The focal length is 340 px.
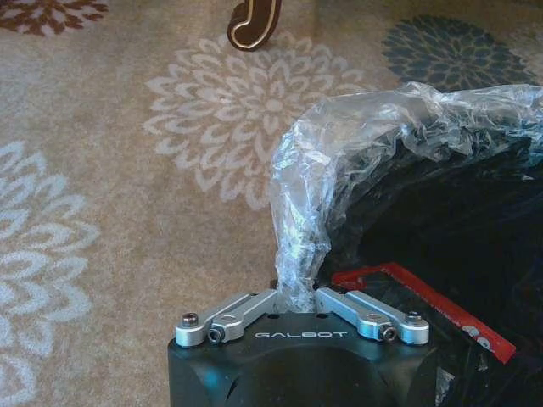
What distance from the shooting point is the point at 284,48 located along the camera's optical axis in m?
0.708

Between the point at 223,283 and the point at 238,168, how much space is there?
0.193m

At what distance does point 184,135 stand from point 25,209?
0.254 m

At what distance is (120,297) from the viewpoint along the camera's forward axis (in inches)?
16.88

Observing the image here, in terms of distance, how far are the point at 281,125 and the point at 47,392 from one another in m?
0.504

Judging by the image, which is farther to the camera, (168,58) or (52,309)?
(168,58)

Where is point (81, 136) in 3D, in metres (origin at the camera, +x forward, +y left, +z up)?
(0.533, 0.307, 0.116)

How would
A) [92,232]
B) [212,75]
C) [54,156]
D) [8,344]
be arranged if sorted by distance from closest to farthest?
[8,344], [92,232], [54,156], [212,75]

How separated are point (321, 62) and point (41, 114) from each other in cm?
53.0

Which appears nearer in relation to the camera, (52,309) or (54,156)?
(52,309)

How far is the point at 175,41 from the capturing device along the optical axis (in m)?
0.670

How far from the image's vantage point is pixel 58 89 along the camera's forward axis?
57.0 centimetres

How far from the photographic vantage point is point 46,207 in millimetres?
470

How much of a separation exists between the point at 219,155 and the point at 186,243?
0.163 m

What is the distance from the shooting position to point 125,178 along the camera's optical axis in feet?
1.672

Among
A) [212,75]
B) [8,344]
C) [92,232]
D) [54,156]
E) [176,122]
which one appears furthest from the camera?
[212,75]

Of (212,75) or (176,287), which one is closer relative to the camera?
(176,287)

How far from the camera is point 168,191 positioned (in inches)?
20.11

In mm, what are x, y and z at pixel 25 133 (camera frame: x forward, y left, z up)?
(520, 390, 117)

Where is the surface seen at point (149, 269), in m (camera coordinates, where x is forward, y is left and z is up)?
(0.451, 0.167, -0.083)

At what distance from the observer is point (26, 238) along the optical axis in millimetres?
445

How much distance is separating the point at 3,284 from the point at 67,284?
0.074 metres

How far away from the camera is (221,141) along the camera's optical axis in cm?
56.9
